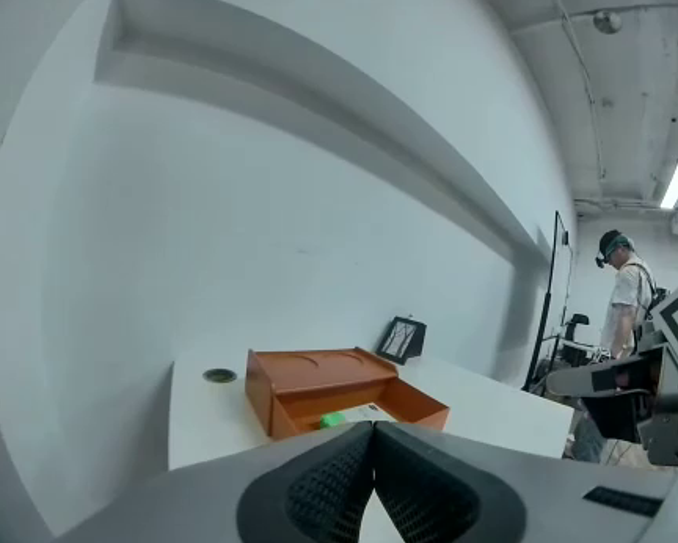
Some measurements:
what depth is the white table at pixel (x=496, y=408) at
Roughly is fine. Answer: Looks like 0.42 m.
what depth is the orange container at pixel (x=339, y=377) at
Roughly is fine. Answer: Looks like 0.39 m.
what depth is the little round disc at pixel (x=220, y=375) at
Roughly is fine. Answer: Looks like 0.47 m.
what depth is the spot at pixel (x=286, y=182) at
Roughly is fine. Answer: Looks like 0.63 m.
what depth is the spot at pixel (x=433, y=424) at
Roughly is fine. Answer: Looks like 0.29 m.
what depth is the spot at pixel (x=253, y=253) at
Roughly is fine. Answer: Looks like 0.59 m.
